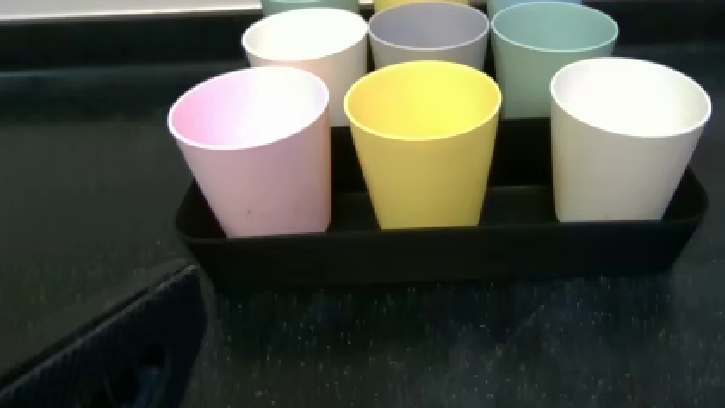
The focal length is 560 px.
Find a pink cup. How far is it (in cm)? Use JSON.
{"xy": [254, 147], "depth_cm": 23.9}
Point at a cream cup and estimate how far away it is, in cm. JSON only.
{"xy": [627, 136], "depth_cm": 24.5}
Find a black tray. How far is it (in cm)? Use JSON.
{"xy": [452, 250], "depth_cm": 27.4}
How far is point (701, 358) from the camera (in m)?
0.252
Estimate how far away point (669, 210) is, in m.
0.295
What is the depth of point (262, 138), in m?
0.298
